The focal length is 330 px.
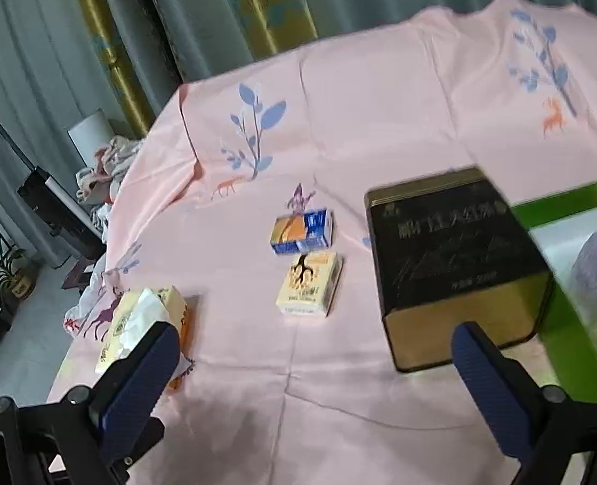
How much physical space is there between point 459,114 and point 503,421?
1.787 ft

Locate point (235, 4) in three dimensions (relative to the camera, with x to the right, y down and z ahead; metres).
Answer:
(-0.216, -0.756, 0.837)

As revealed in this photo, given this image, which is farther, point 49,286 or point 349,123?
point 49,286

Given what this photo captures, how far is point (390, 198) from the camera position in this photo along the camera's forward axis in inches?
11.06

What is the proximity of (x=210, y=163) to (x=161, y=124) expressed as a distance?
15.8cm

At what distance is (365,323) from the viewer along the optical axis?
0.302m

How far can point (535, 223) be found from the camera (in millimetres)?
249

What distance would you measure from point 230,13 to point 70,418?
1151mm

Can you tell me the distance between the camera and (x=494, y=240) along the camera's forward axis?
201mm

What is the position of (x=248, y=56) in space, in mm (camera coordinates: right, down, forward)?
(-178, -621, 972)

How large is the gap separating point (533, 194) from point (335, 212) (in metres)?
0.267

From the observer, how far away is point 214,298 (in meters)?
0.406

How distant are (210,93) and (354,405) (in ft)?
2.110

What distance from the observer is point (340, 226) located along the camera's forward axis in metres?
0.419

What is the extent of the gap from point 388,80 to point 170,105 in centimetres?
47.9

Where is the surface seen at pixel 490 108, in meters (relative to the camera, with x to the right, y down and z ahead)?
(0.322, -0.226, 0.456)

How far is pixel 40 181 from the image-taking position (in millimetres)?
1013

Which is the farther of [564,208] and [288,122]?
[288,122]

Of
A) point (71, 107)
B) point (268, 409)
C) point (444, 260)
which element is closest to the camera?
point (444, 260)

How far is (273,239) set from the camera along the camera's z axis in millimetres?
418

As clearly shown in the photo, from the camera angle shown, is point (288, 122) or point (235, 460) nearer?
point (235, 460)

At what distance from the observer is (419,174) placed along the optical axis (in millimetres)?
451

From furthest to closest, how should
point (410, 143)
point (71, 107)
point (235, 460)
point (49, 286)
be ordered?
1. point (49, 286)
2. point (71, 107)
3. point (410, 143)
4. point (235, 460)
